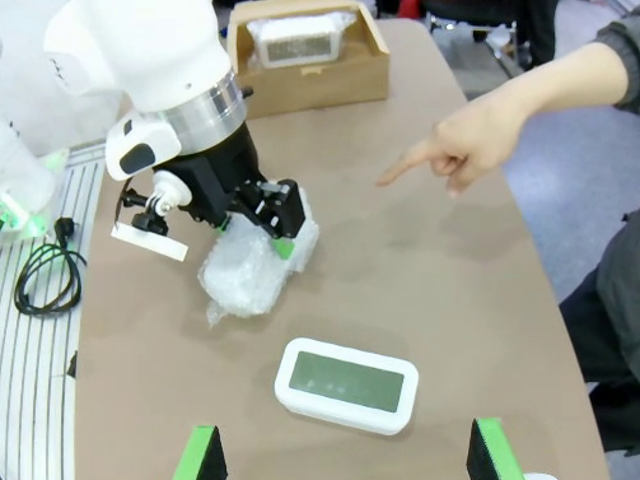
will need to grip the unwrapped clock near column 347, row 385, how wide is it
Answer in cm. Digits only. 7.5
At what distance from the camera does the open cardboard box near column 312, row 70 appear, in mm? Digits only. 625
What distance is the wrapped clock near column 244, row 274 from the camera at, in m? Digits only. 0.468
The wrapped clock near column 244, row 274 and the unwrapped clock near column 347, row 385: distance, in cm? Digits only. 15.3
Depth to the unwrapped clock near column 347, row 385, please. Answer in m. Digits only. 0.443
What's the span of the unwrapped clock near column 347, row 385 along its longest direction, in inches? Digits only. 5.3
